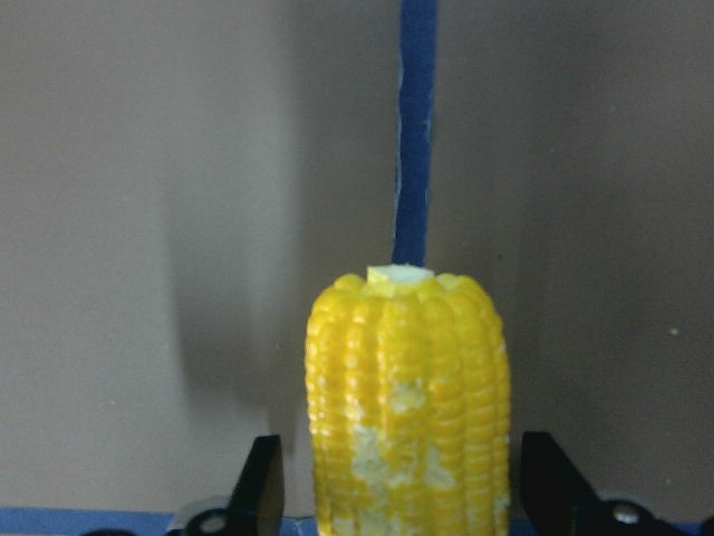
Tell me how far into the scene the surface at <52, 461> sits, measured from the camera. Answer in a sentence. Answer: Looking through the camera, the surface at <52, 461> is about 168 mm away.
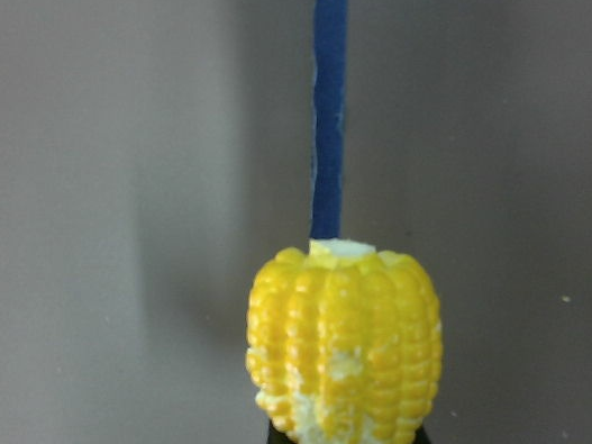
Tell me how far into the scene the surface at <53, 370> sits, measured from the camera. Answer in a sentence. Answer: Looking through the camera, the surface at <53, 370> is about 181 mm away.
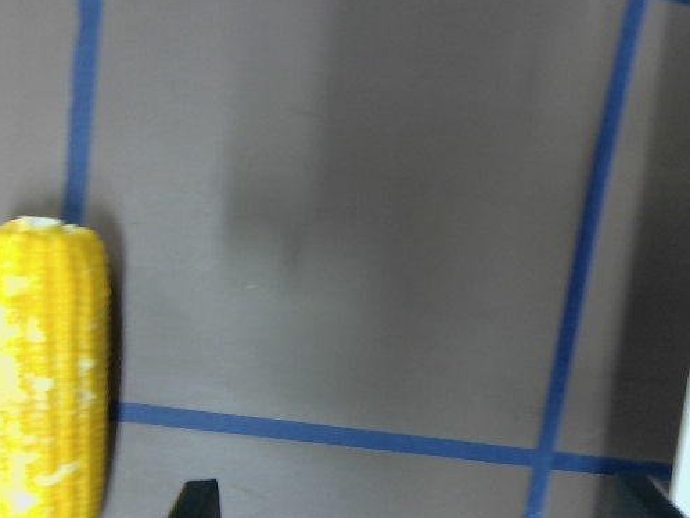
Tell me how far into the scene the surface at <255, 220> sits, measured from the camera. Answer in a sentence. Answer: Looking through the camera, the surface at <255, 220> is about 302 mm away.
